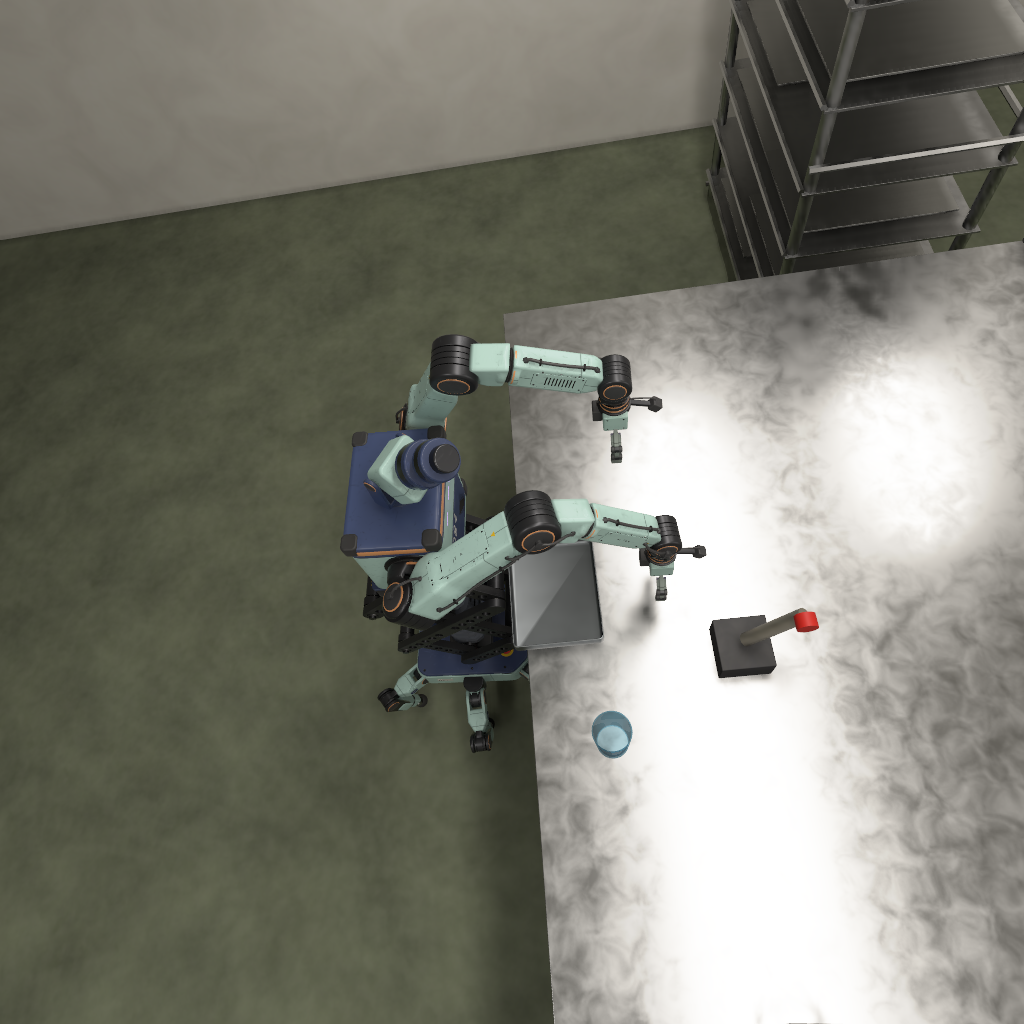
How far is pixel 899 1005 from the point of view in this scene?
4.405 ft

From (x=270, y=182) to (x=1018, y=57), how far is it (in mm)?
3416

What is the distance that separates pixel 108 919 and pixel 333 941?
80.0 cm

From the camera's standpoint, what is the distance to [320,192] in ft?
13.082

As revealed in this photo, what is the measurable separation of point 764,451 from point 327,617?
1763 mm

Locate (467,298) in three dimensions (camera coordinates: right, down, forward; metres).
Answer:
(-0.217, -1.039, 3.478)

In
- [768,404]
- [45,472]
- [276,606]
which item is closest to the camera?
[768,404]

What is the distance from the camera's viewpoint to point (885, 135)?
2.325 metres

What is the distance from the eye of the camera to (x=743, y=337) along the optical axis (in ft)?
6.843

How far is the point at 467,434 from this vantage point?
3116mm

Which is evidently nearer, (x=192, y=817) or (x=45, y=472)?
(x=192, y=817)

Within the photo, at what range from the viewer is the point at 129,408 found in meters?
3.448

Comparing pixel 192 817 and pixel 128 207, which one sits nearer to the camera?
pixel 192 817

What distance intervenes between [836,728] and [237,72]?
376.0 cm

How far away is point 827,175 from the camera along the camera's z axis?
2.279 meters

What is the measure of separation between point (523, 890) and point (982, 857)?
1351 mm

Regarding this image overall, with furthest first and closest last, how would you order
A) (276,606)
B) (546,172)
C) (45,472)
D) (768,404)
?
(546,172) → (45,472) → (276,606) → (768,404)

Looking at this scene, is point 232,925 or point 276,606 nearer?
point 232,925

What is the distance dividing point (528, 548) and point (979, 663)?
107.6 centimetres

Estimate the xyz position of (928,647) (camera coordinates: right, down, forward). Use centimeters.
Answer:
(94.8, 30.8, 162.6)

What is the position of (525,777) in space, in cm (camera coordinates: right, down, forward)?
(4.6, 90.7, 244.2)

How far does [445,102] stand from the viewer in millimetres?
3606

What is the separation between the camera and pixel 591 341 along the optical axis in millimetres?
2154
